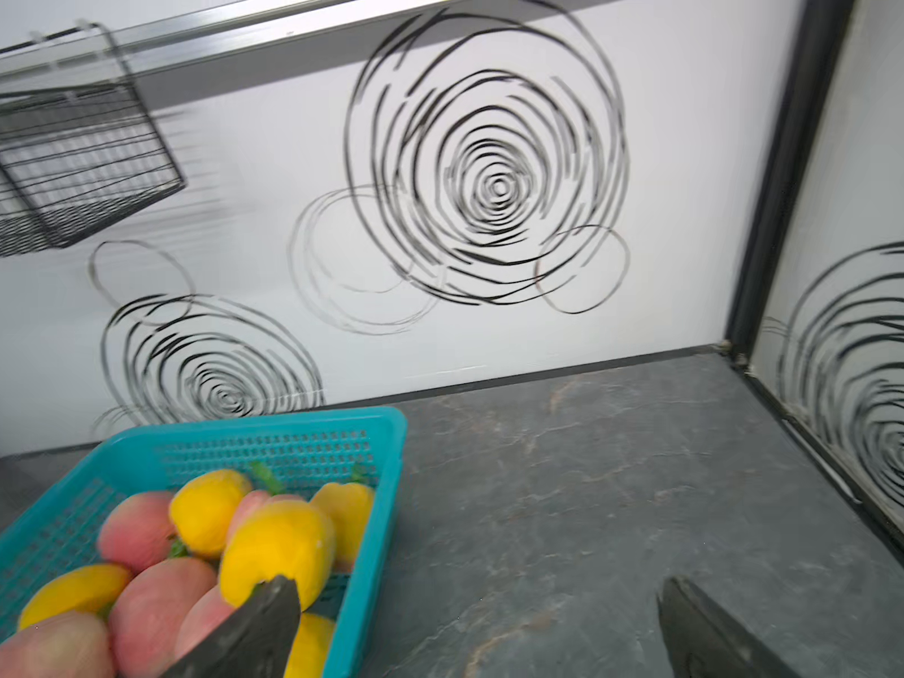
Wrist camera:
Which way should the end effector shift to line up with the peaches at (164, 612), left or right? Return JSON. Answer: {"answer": "left"}
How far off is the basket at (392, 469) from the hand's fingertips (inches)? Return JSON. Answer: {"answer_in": 9.6}
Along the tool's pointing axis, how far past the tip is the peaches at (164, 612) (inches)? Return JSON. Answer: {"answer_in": 4.5}
